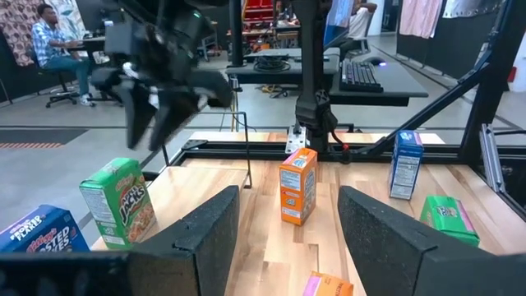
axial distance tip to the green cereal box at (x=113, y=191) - 0.250 metres
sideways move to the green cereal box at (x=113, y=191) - Left 0.235 metres
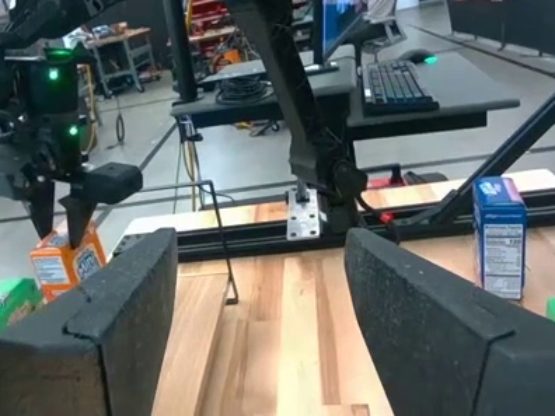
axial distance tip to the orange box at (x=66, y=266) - 0.338 metres
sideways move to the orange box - Left 0.183 metres
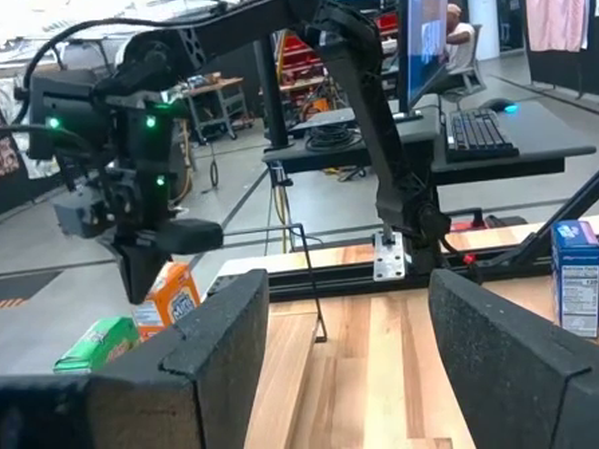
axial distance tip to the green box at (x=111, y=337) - 0.258 metres
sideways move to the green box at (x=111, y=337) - Left 0.206 metres
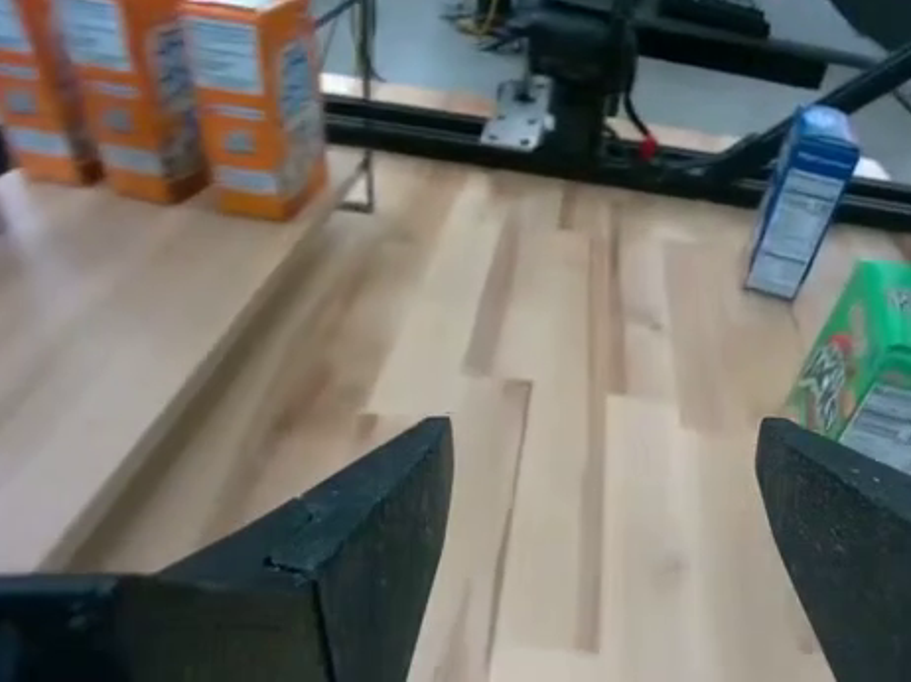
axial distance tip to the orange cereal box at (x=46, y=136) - 0.297 metres
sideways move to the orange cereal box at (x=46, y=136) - Left 0.312 metres
